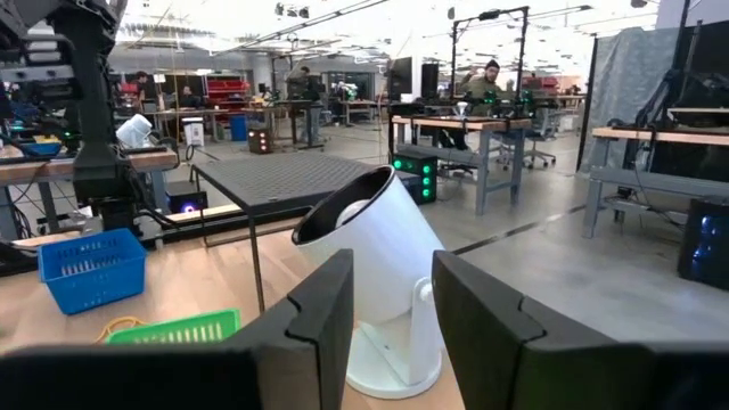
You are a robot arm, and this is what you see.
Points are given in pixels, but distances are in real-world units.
- point (518, 198) / point (440, 221) distance: 1.11 m
- closest between point (251, 100) and point (518, 198): Point (518, 198)
- depth diff point (647, 141) - point (198, 259): 1.78 m
- point (400, 228) z-depth: 0.29 m
- point (496, 85) distance from viewpoint: 3.49 m
